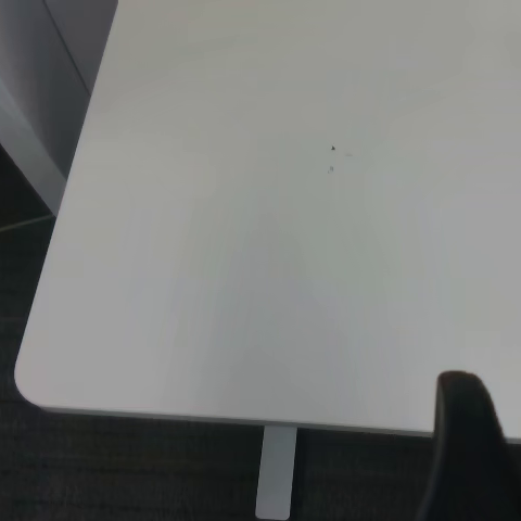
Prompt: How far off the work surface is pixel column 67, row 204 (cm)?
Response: around 0.0 centimetres

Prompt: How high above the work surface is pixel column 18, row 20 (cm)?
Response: around 4.9 centimetres

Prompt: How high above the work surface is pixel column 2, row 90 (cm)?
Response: around 4.9 centimetres

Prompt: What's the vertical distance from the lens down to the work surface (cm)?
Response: around 47.0 centimetres

